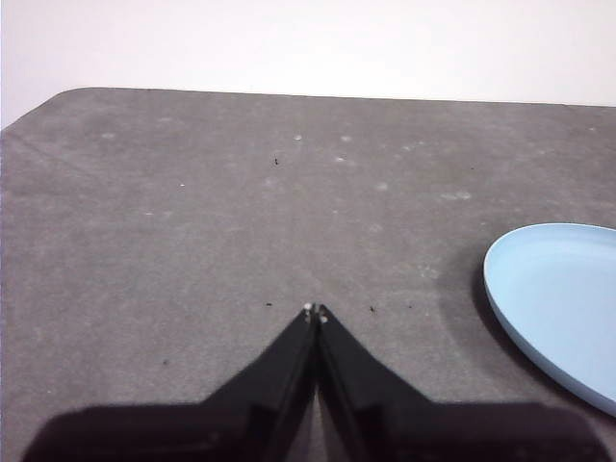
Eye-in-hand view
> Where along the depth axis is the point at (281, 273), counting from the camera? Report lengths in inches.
13.1 in
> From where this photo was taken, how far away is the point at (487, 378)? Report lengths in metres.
0.262 m
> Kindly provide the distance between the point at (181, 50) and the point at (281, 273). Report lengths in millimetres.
503 mm
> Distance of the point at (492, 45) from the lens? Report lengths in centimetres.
70.5 cm
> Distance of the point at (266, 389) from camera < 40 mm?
nope
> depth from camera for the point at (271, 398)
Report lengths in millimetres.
80 mm
